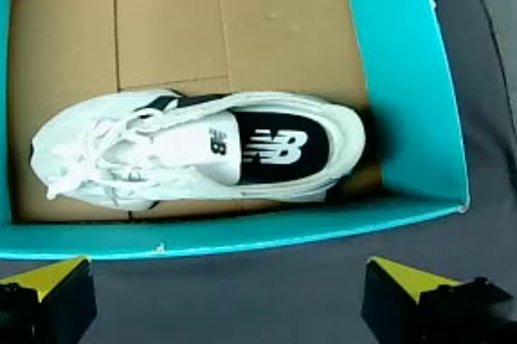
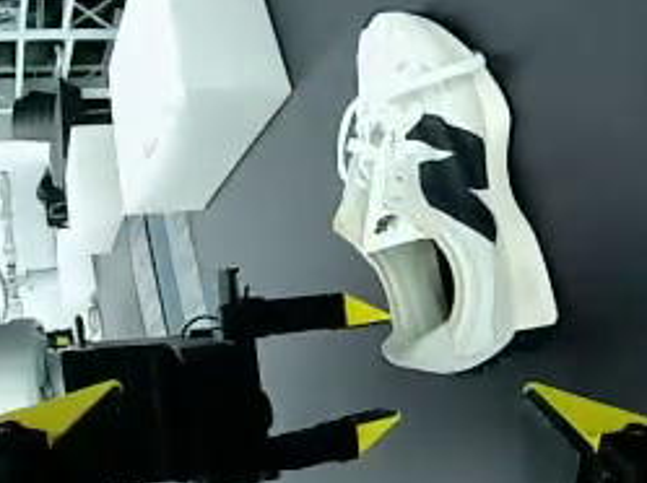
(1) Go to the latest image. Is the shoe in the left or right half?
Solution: Right
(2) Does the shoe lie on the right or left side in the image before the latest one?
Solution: Left
